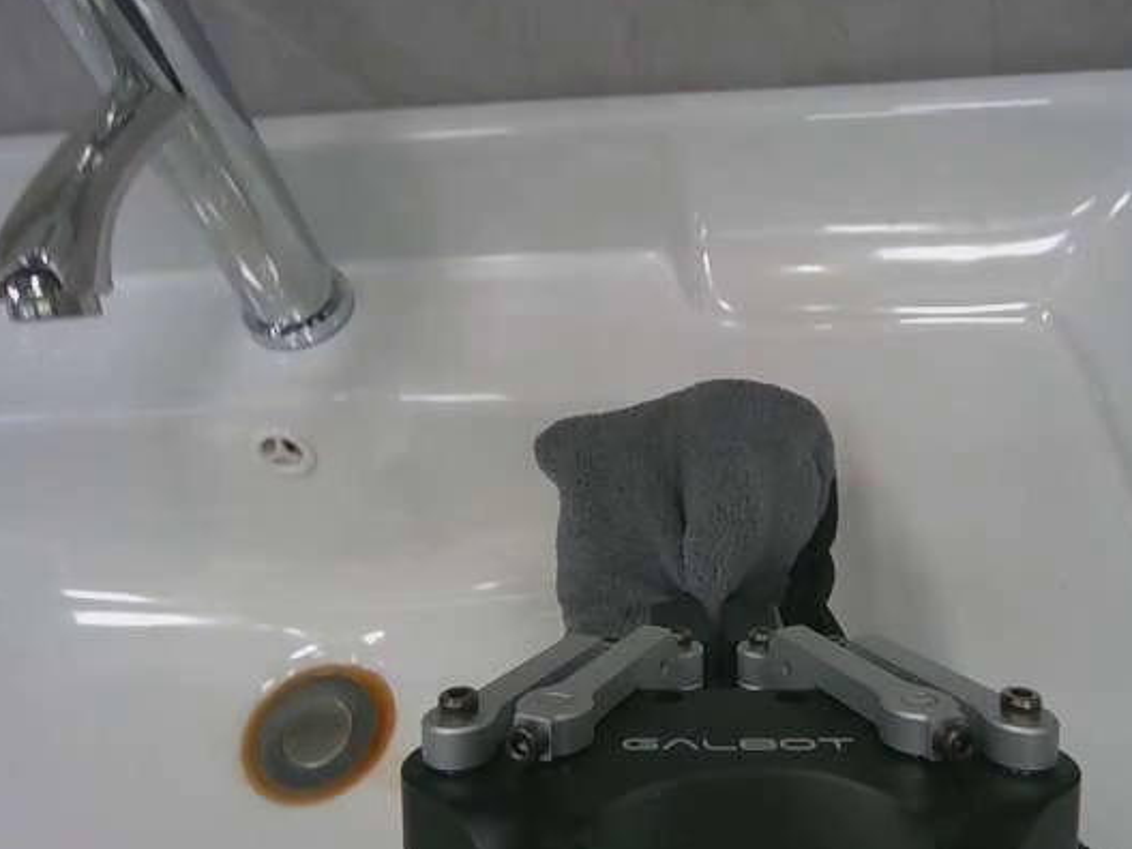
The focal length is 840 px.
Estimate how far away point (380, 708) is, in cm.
40.3
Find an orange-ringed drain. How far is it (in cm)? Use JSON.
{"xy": [320, 727], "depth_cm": 40.0}
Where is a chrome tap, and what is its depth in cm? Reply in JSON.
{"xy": [196, 149], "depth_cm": 31.3}
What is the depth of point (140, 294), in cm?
42.3
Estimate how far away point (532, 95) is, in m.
0.386
